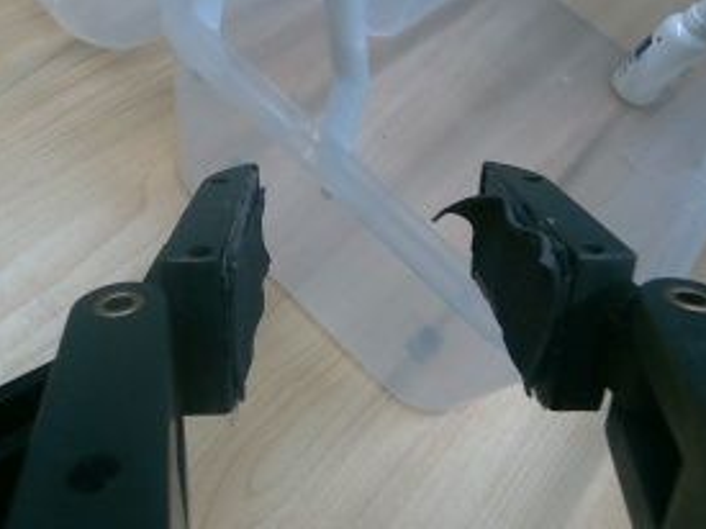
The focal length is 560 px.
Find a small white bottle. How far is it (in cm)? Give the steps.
Location: (673, 47)
Edge pixels: (664, 20), (699, 55)
Apparent size = √((699 − 664)² + (55 − 20)²) = 49 px
Physical size ≈ 2.8 cm
Depth = focal length × physical size / apparent size = 560 × 2.8 / 49 = 32.0 cm
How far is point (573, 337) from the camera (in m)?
0.081
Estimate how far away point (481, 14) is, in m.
0.370
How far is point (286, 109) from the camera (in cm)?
15.8
